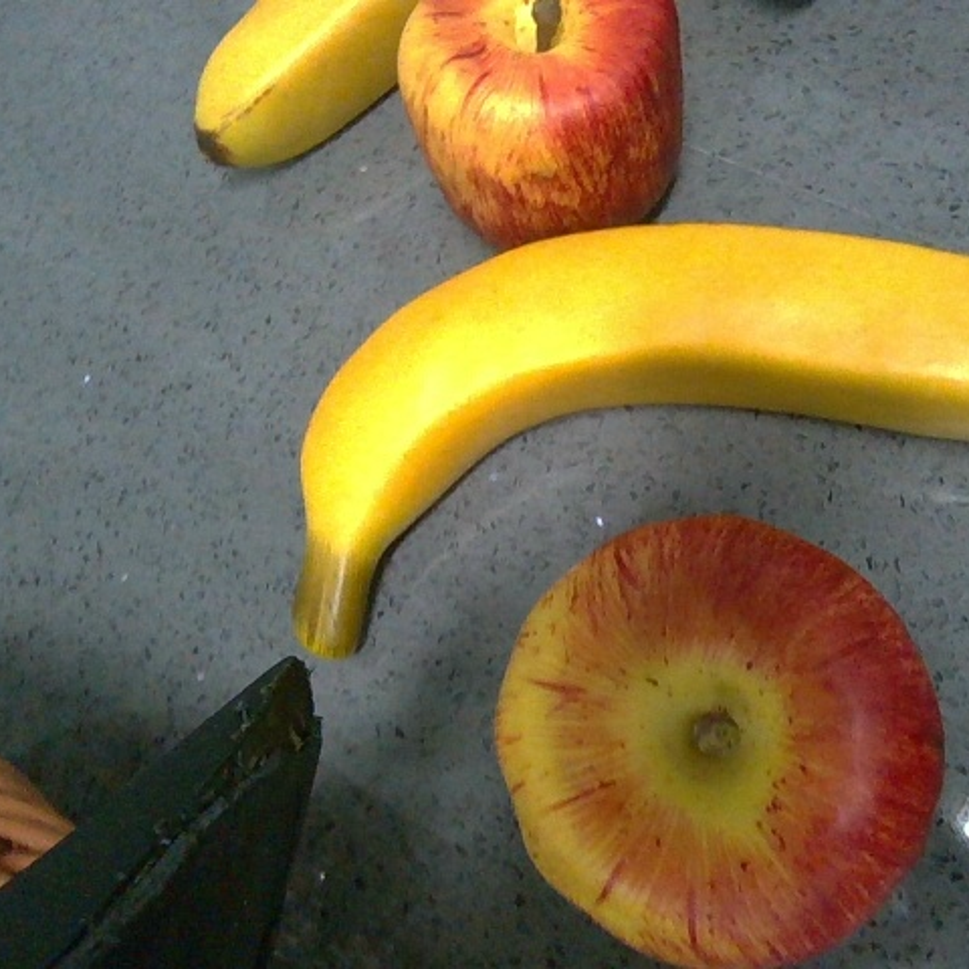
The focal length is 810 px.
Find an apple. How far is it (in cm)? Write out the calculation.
Location: (719, 721)
Edges: (542, 599), (897, 883)
Size in pixels = √((897 - 542)² + (883 - 599)²) = 455 px
Physical size ≈ 6.3 cm
Depth = focal length · physical size / size in pixels = 810 · 6.3 / 455 = 11.2 cm
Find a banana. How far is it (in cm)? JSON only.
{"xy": [818, 324], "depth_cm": 16.2}
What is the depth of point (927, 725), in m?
0.111
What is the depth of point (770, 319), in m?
0.165
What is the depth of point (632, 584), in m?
0.122
